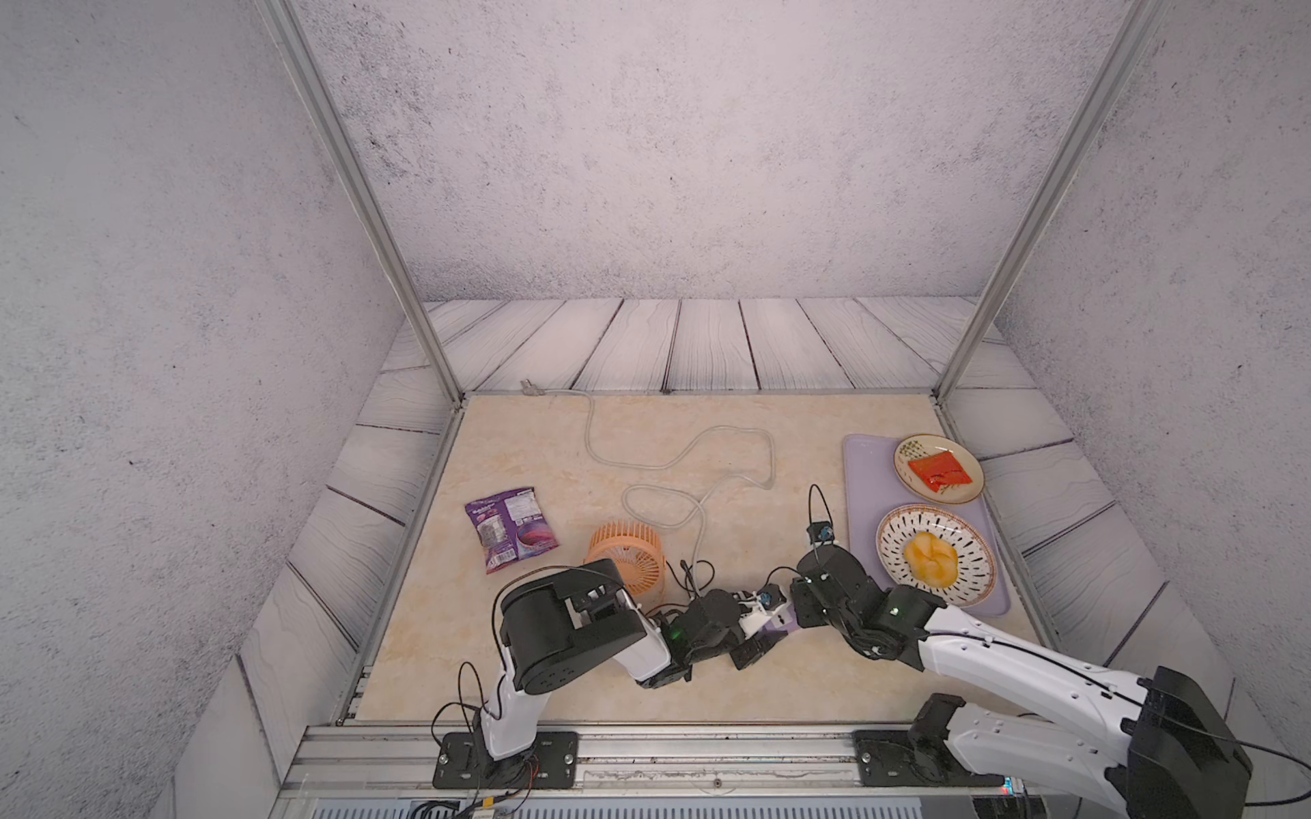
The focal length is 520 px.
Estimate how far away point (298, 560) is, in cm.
74.6
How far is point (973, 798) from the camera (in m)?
0.718
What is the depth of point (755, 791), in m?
0.727
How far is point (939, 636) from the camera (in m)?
0.548
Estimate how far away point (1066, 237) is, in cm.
88.4
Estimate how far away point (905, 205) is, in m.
0.931
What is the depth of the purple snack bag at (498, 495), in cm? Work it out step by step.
Opposite edges: (464, 504), (532, 486)
Physical span ≈ 13.4 cm
Span in pixels = √((532 - 464)² + (504 - 486)²) = 70 px
Distance = focal length · physical span / span in pixels = 520 · 13.4 / 70 = 99.5 cm
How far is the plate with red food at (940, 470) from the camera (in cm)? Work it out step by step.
Opposite edges: (896, 470), (984, 470)
Physical span ≈ 17.5 cm
Span in pixels = 984 - 896 = 88 px
Distance = focal length · physical span / span in pixels = 520 · 17.5 / 88 = 103.4 cm
